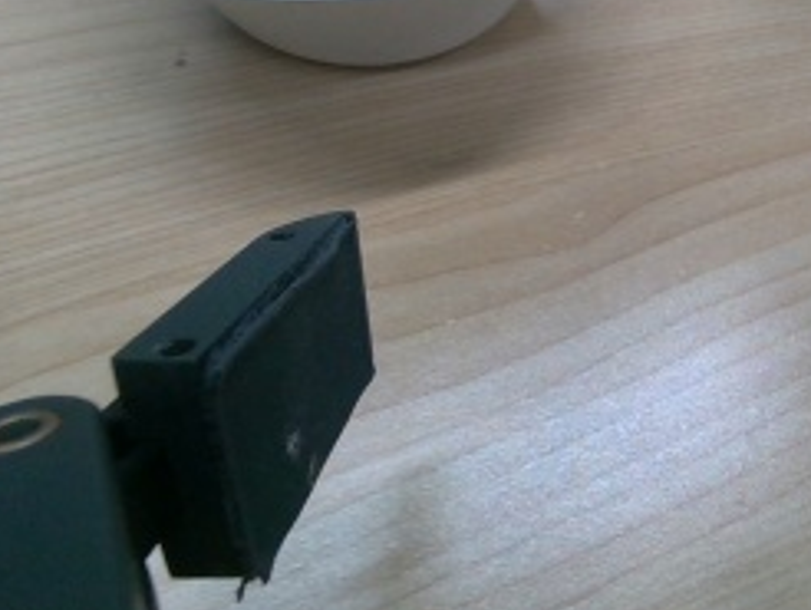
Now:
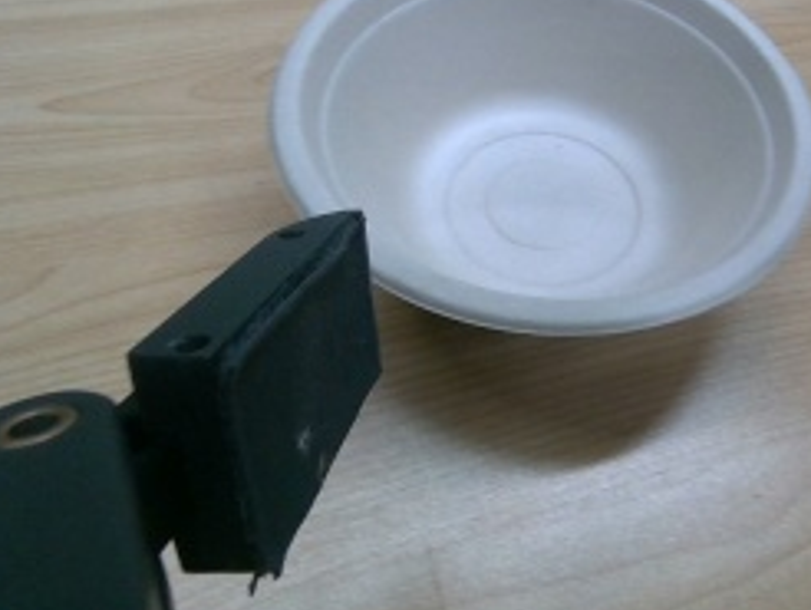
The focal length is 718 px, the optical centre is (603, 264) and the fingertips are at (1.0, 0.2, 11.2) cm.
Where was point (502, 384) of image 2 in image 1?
[319, 128]
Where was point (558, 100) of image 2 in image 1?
out of view
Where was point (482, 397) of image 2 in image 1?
[297, 139]
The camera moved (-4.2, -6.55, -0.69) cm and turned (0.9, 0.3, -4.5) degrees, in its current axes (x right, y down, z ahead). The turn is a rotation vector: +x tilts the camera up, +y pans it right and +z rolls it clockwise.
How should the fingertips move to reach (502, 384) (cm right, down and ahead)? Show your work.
In image 1: (319, 128)
Lens distortion: small
Without the rotation = (319, 128) rotated by (-0.9, -0.3, 4.5) degrees = (327, 117)
Disparity in y = 117 - 384 = -267 px
Pixels from centre = 117 - 264 = -147 px
Depth = (focal length × move down - pixels from centre × move ahead) / disparity = (718 × (-6.55) - (-147) × (-0.69)) / (-267) = (-4702.9 - 101.43) / (-267) = -4804.33 / (-267) = 18.0 cm
Right of the camera = (x - centre x) × depth / focal length = (502 - 603) × 18.0 / 718 = -2.5 cm
Down from the camera = (y - centre y) × depth / focal length = (384 - 264) × 18.0 / 718 = 3.0 cm
Offset = (right, down, depth) - fingertips = (-2.5, 3.0, 18.0) - (1.0, 0.2, 11.2) = (-3.5, 2.8, 6.8) cm
Would the fingertips close on that exact spot? no
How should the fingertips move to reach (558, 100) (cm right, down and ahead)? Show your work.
In image 1: out of view, so can't triangulate
Depth ≈ 22.9 cm
Right of the camera = (x - centre x) × depth / focal length = (558 - 603) × 22.9 / 718 = -1.4 cm
Down from the camera = (y - centre y) × depth / focal length = (100 - 264) × 22.9 / 718 = -5.2 cm
Offset = (right, down, depth) - fingertips = (-1.4, -5.2, 22.9) - (1.0, 0.2, 11.2) = (-2.4, -5.4, 11.7) cm
Would the fingertips close on that exact spot? no
